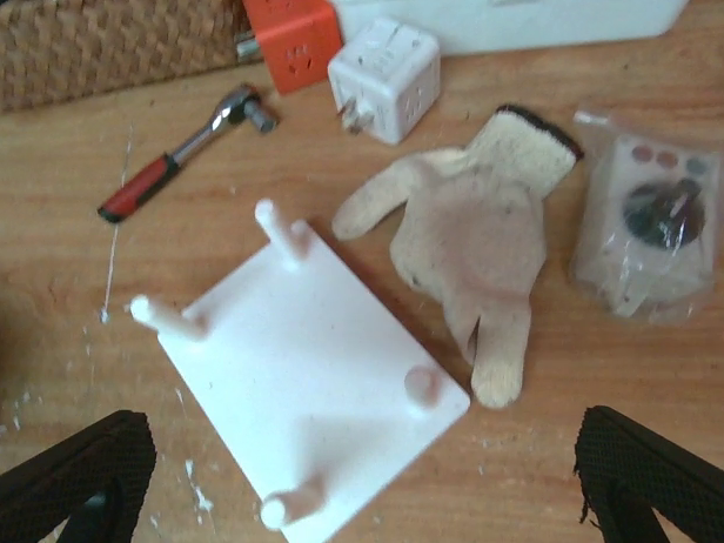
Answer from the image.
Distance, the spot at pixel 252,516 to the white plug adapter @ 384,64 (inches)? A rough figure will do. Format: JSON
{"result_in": 11}
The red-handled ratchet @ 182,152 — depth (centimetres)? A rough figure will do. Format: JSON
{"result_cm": 34}
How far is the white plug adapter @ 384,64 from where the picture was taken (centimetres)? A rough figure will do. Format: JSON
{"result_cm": 29}
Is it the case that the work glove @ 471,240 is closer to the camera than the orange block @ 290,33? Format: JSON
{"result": true}
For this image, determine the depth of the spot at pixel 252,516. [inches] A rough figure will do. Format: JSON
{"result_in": 10}
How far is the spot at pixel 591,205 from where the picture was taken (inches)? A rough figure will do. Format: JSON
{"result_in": 11}
